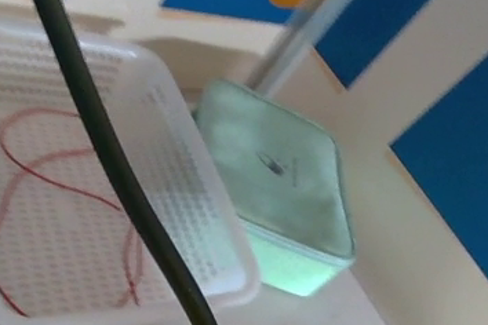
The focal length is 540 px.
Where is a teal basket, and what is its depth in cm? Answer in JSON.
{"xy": [277, 160], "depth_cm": 70.2}
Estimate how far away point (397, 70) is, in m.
0.778
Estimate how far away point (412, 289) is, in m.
0.812
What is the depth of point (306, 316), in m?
0.690
